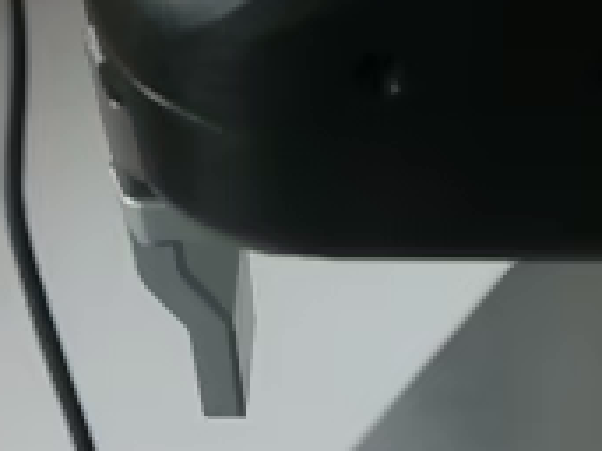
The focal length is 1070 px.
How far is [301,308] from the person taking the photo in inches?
45.23

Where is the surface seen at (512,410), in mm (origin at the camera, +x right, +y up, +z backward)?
(47, -41, -234)

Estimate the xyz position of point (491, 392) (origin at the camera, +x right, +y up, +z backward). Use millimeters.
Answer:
(43, -38, -239)

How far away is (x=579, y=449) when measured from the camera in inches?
8.82

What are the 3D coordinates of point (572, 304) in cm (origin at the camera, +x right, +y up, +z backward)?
(6.6, -1.9, -25.8)

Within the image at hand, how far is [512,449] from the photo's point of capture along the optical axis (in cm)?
22.6

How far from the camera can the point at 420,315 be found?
112.1cm

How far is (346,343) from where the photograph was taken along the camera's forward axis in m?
1.102

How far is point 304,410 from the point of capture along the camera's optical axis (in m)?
1.042

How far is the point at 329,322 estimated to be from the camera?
112.7 centimetres

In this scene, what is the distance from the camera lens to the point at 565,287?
0.263 m

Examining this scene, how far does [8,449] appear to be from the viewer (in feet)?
3.528
